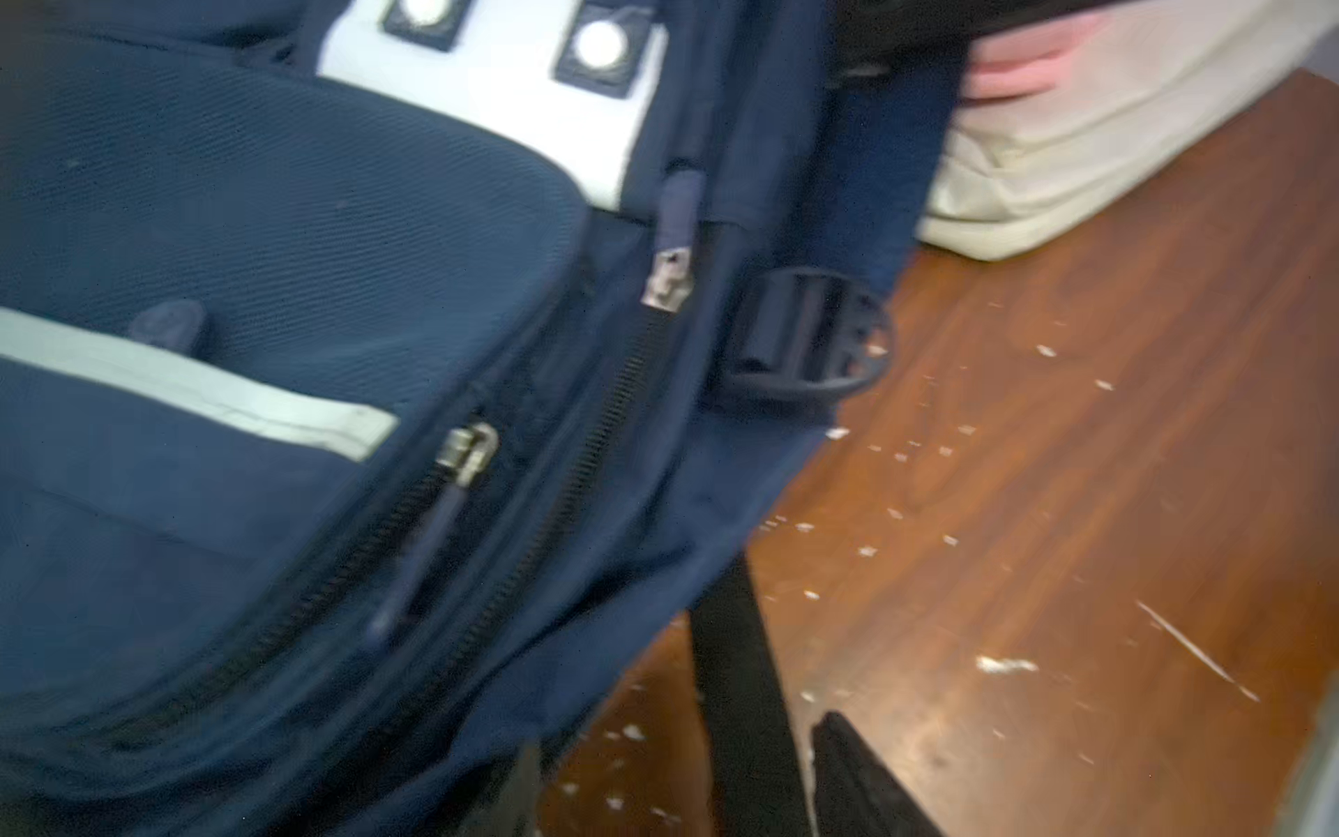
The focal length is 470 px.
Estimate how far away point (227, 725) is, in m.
0.082
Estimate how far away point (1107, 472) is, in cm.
17.3
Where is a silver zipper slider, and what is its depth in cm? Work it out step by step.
Position in the image: (671, 280)
Endpoints: (662, 309), (681, 247)
Size in the image = sqrt((681 - 662)**2 + (309 - 247)**2) = 65 px
Actual size ~ 1.8 cm
Depth = focal length * actual size / size in the image = 470 * 1.8 / 65 = 13.0 cm
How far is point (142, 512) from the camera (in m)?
0.089
